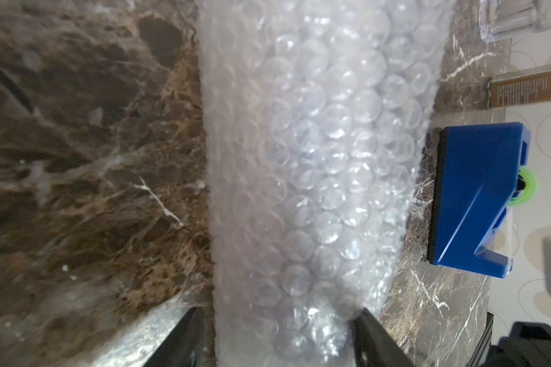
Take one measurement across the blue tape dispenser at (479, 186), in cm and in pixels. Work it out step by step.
Actual span ≈ 14.7 cm
Edge pixels: (469, 271), (487, 123)
Span in the image = √((487 − 469)² + (271 − 123)²) = 149 px
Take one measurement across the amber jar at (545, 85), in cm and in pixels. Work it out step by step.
Actual span ≈ 4.7 cm
Edge pixels: (542, 65), (548, 101)
Span in the image = √((548 − 542)² + (101 − 65)²) = 36 px
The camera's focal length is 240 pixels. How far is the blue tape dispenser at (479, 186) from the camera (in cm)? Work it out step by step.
Depth = focal length × actual span / span in the image = 240 × 14.7 / 149 = 23.7 cm
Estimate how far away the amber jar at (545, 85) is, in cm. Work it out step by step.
Depth = focal length × actual span / span in the image = 240 × 4.7 / 36 = 31.3 cm
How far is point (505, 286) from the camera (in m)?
0.56
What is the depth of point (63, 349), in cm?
8.3
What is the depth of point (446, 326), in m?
0.36
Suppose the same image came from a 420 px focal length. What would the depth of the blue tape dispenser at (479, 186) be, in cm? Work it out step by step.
Depth = focal length × actual span / span in the image = 420 × 14.7 / 149 = 41.4 cm
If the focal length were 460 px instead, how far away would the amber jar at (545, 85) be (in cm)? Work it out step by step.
Depth = focal length × actual span / span in the image = 460 × 4.7 / 36 = 60.1 cm
